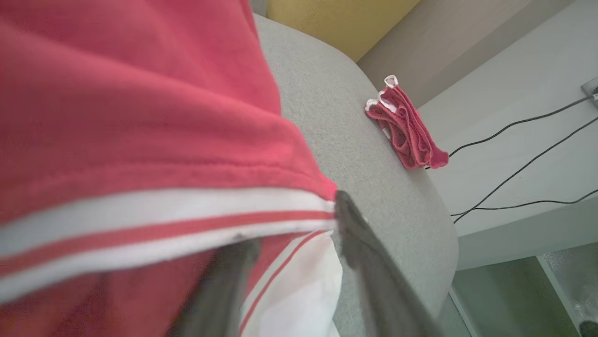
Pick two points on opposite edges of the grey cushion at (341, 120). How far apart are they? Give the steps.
Real size ≈ 46.4 cm
Edge pixels: (274, 22), (451, 279)
Apparent size = sqrt((451 - 274)^2 + (279 - 22)^2) = 312 px
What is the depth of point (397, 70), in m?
0.66
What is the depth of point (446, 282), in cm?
31.9
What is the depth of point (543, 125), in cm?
62.2
